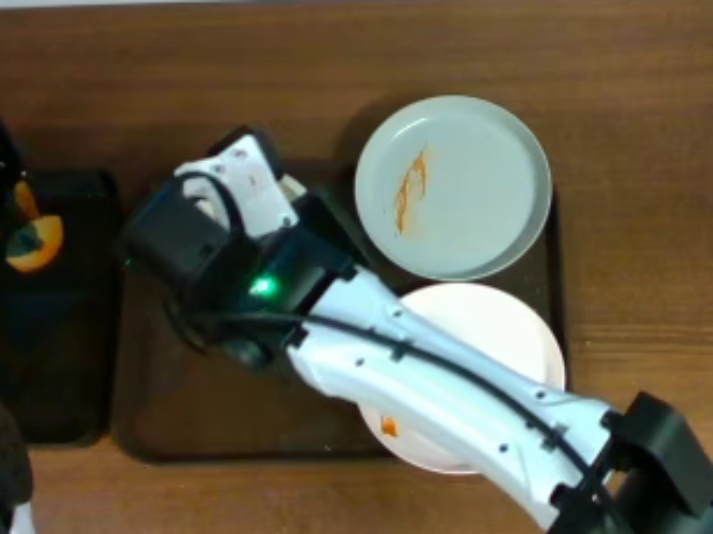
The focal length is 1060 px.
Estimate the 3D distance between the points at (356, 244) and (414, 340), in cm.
20.2
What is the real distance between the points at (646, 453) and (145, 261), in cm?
32.6
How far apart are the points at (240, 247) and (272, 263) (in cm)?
5.5
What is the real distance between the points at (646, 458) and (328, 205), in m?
0.295
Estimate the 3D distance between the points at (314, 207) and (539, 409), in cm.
27.9
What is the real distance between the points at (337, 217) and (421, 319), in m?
0.194
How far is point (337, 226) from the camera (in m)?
0.746
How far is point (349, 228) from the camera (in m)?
0.746
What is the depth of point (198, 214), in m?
0.642
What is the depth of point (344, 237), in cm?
74.9
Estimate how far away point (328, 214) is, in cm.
74.3
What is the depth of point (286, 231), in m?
0.615
